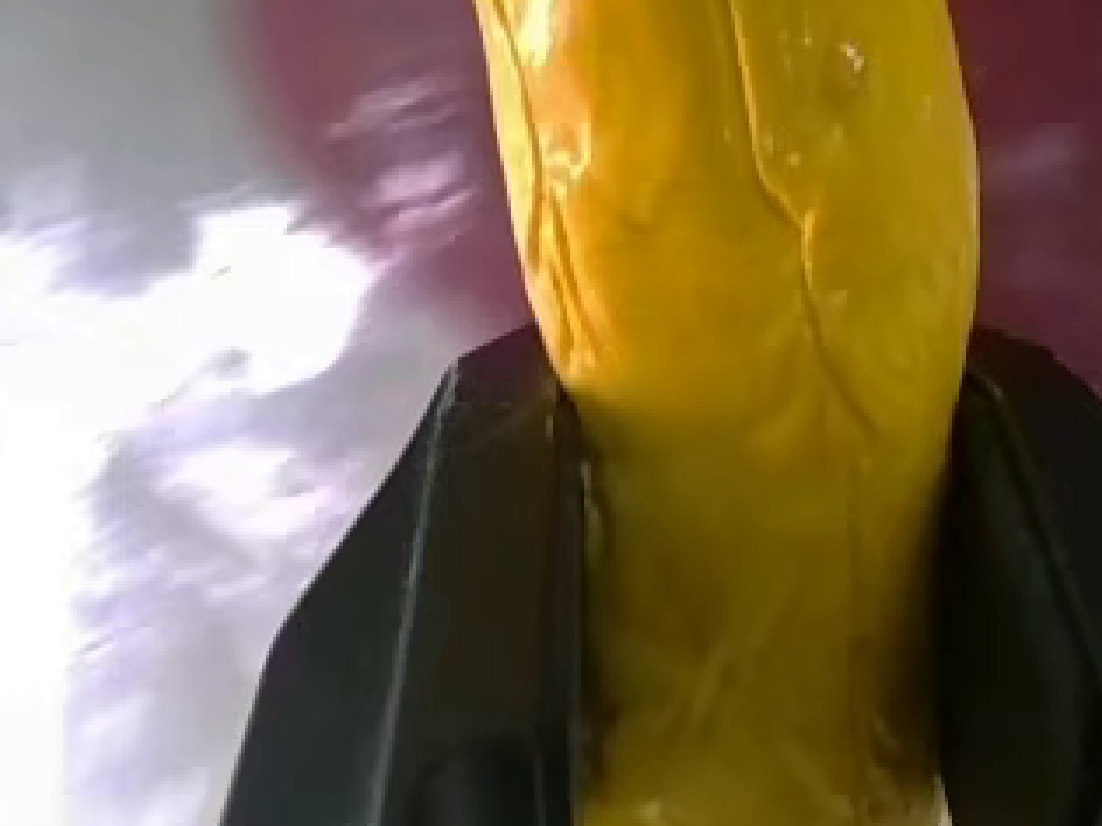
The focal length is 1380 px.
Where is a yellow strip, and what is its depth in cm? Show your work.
Pixel: (732, 148)
Endpoints: (514, 244), (974, 155)
Apparent size = √((974 − 514)² + (244 − 155)²) = 469 px
True size ≈ 2.5 cm
Distance from the camera = focal length × true size / apparent size = 1380 × 2.5 / 469 = 7.4 cm
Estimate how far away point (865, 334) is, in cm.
7.0
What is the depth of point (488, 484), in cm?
7.2
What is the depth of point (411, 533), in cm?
7.0
